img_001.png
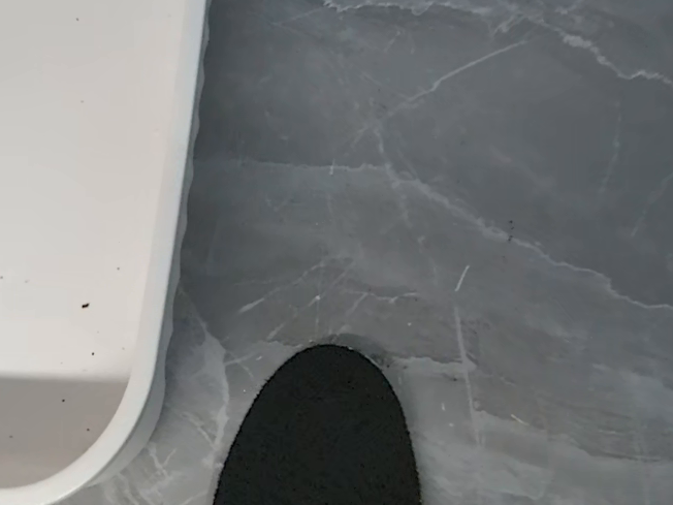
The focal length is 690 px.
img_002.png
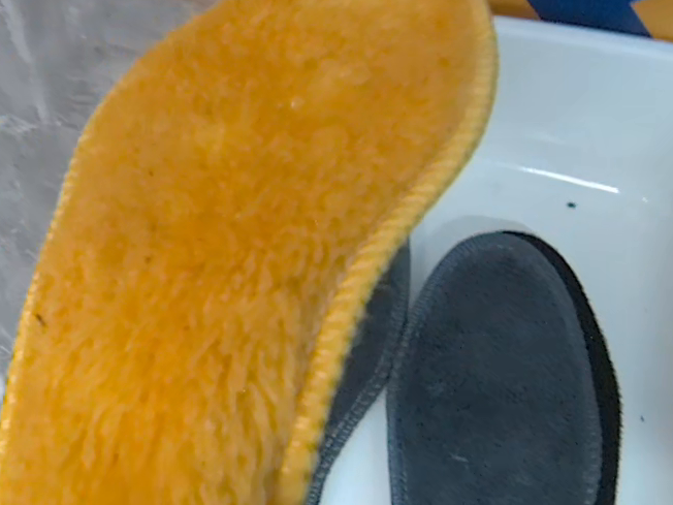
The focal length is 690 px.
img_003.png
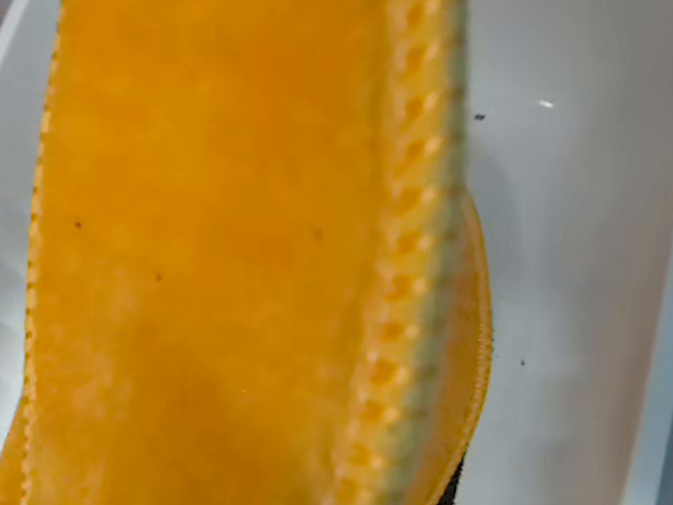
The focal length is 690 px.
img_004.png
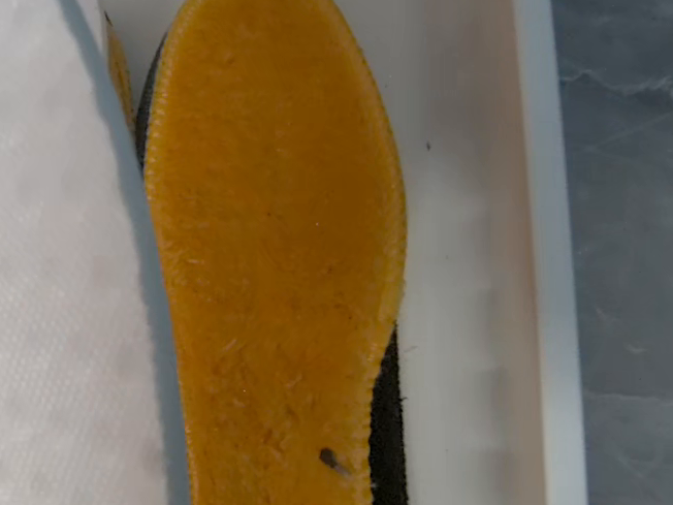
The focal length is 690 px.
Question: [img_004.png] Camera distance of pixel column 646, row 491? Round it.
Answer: The estimated depth of pixel column 646, row 491 from the camera is 0.22 metres.

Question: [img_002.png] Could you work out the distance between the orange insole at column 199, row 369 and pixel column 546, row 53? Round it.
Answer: The distance separating the orange insole at column 199, row 369 and pixel column 546, row 53 is roughly 0.26 metres.

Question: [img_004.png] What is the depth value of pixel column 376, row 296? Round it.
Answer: Measured from the camera, pixel column 376, row 296 is 0.20 metres away.

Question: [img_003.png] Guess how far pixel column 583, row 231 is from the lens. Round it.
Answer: The range from the camera to pixel column 583, row 231 is 0.29 metres.

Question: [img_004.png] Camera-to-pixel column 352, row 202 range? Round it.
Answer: The image puts pixel column 352, row 202 at a depth of 0.21 metres.

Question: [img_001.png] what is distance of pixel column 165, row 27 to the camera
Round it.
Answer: The estimated depth of pixel column 165, row 27 from the camera is 0.35 metres.

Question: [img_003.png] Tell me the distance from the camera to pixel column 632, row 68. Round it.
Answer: In camera coordinates, pixel column 632, row 68 has a depth of 0.27 metres.

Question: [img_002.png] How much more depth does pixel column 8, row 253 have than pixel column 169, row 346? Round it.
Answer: Along the optical axis, pixel column 8, row 253 lies beyond pixel column 169, row 346 by 0.24 metres.

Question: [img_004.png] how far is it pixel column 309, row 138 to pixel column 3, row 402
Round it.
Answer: A string stretched from pixel column 309, row 138 to pixel column 3, row 402 would measure 0.14 metres.

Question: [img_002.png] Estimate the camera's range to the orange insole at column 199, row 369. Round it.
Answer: The camera sees the orange insole at column 199, row 369 at a depth of 0.09 metres.

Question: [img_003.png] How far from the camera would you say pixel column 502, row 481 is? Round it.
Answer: The camera depth at pixel column 502, row 481 is 0.26 metres.

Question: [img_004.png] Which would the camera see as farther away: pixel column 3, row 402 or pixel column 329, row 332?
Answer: Between pixel column 3, row 402 and pixel column 329, row 332, the object deeper in the scene is pixel column 329, row 332.

